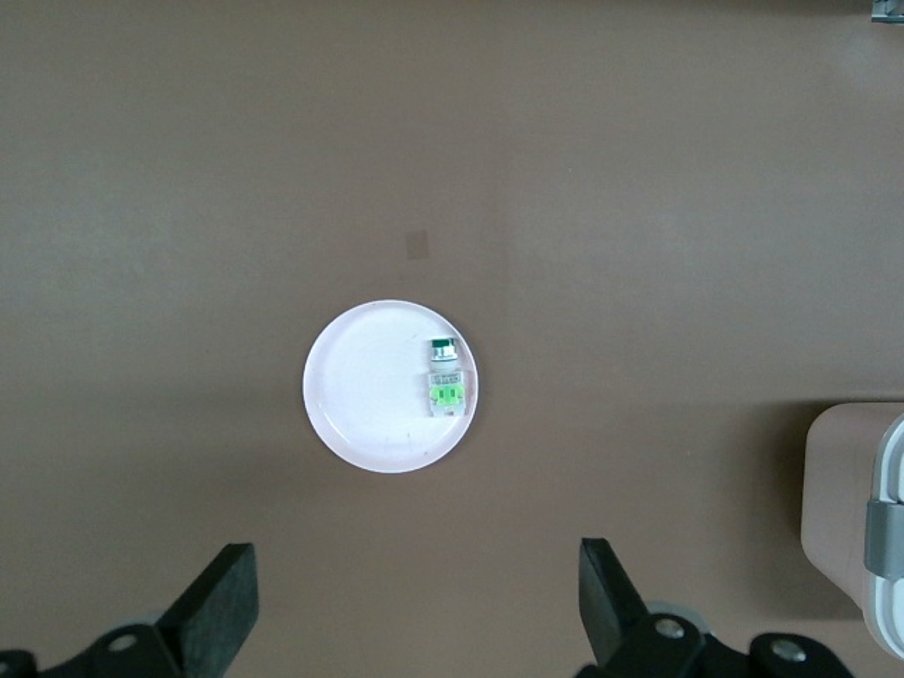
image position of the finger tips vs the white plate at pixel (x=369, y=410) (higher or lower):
lower
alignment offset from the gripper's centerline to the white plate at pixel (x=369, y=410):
8 centimeters left, then 5 centimeters down
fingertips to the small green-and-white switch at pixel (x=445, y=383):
41 centimeters
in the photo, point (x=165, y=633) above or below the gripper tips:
below
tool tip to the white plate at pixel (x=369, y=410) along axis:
43 centimeters
